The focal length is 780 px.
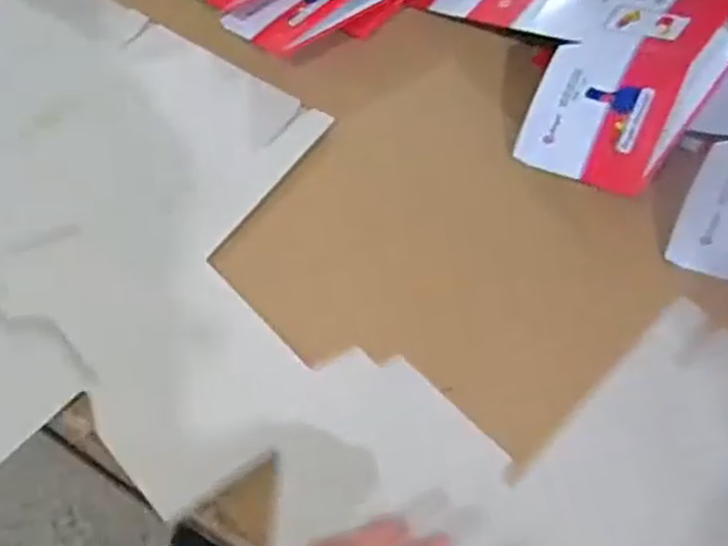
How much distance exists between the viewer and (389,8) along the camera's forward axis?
71.0 cm

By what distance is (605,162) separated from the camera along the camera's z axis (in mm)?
604

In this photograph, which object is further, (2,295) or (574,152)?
(574,152)

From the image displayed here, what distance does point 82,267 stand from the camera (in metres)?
0.574

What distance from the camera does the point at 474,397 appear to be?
24.01 inches

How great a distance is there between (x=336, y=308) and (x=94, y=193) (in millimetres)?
215

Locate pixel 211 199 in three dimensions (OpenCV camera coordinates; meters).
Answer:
(-0.122, -0.060, 0.612)

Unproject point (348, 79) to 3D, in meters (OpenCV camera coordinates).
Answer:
(-0.015, -0.177, 0.687)

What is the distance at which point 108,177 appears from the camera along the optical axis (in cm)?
61.8

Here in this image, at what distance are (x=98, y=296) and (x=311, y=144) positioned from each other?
0.685ft

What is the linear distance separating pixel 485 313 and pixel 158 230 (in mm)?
263

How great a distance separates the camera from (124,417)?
1.682 ft

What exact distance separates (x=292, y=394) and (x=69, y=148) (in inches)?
11.33

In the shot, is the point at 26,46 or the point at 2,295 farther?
the point at 26,46

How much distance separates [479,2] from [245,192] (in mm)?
291

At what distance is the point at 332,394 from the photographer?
1.742 ft

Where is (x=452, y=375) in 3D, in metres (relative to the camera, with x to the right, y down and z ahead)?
(0.069, 0.078, 0.619)

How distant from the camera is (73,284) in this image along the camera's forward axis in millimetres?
567

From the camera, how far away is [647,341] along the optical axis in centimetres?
55.9

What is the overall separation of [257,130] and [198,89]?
7.0cm
